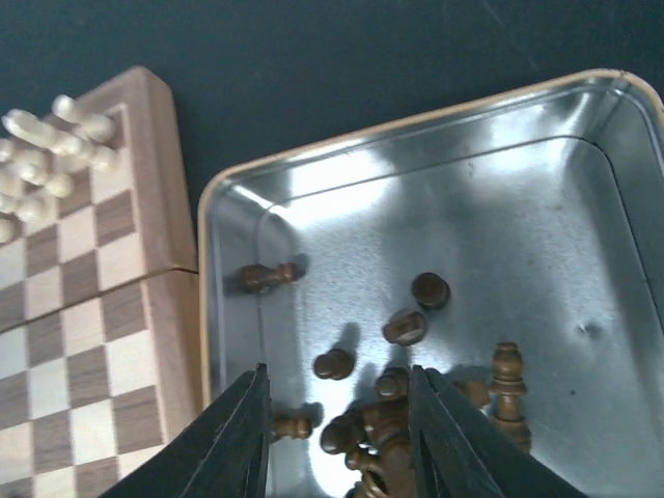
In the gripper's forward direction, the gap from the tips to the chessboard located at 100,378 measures 9.8 centimetres.
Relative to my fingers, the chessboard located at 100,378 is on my left.
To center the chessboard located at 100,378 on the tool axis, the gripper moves 13.3 centimetres to the left and 9.2 centimetres down.
